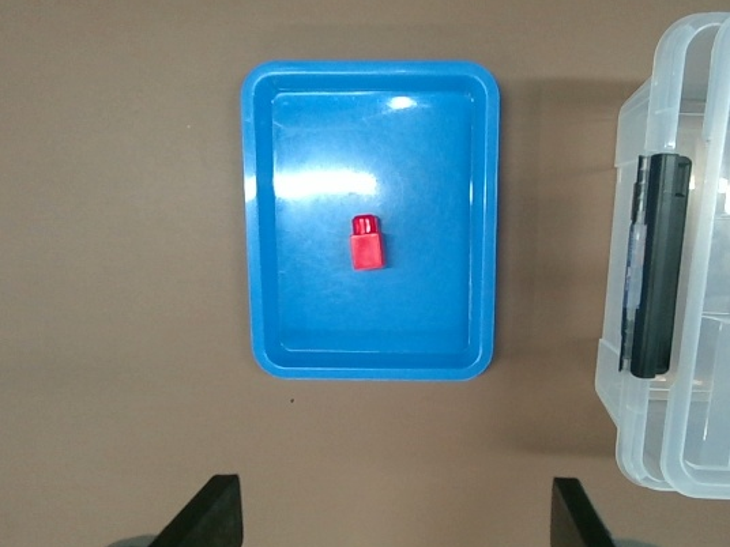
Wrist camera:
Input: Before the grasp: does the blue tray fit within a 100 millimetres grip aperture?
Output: No
